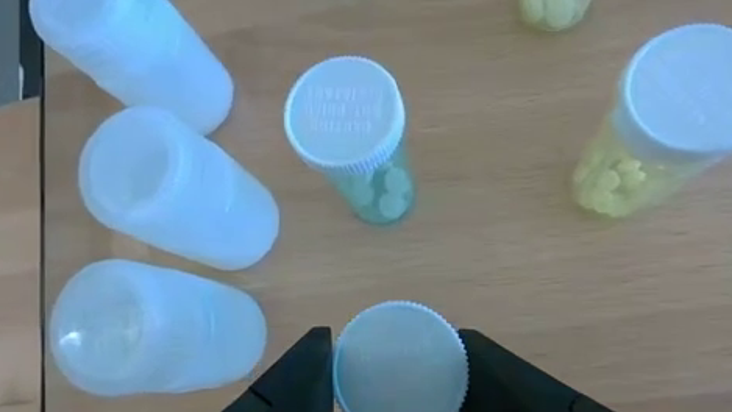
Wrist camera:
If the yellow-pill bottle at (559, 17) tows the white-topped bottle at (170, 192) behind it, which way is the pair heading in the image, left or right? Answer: right
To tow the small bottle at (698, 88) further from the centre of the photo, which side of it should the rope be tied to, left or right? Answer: right
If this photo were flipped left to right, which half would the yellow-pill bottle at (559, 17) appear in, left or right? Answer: left
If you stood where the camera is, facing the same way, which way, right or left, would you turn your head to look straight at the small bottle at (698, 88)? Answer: right
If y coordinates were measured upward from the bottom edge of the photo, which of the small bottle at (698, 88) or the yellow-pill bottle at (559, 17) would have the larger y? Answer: the yellow-pill bottle
